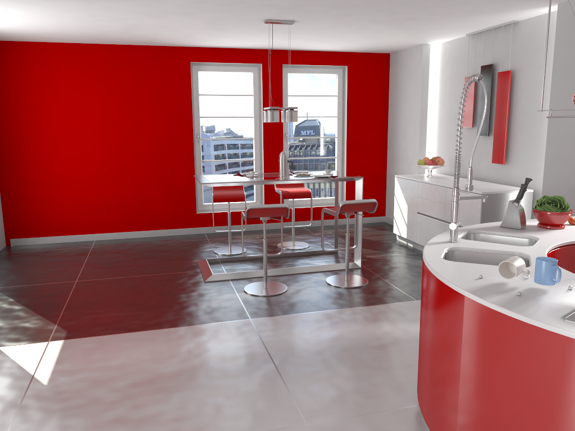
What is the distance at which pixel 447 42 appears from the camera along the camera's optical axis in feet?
21.2

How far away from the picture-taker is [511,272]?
85.3 inches

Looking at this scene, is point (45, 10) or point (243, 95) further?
point (243, 95)

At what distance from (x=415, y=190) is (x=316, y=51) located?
2.62 m

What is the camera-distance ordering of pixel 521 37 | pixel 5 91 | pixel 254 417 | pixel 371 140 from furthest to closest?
pixel 371 140, pixel 5 91, pixel 521 37, pixel 254 417

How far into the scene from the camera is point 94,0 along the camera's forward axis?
13.9 feet

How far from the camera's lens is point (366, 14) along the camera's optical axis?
4.84 metres

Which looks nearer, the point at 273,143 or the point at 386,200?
the point at 273,143

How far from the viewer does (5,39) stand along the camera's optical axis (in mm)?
6050

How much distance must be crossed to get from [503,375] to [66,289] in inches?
164

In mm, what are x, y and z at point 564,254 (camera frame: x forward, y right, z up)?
(2849, 1585, -223)

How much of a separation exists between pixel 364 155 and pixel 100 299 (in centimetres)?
463

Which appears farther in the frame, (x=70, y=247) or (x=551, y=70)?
(x=70, y=247)

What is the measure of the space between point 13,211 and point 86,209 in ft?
2.93

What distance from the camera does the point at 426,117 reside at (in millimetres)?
6838

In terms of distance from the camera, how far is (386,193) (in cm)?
792

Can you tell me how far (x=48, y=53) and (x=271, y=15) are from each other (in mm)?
3218

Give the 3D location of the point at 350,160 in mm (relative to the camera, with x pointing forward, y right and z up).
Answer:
(7667, 964, 843)

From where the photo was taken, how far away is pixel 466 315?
2.02m

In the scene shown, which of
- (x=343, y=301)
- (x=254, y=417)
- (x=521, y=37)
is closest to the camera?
(x=254, y=417)

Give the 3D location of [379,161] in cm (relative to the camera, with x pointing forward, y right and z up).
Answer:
(780, 144, 84)

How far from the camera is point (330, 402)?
2821mm

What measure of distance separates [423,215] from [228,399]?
384 centimetres
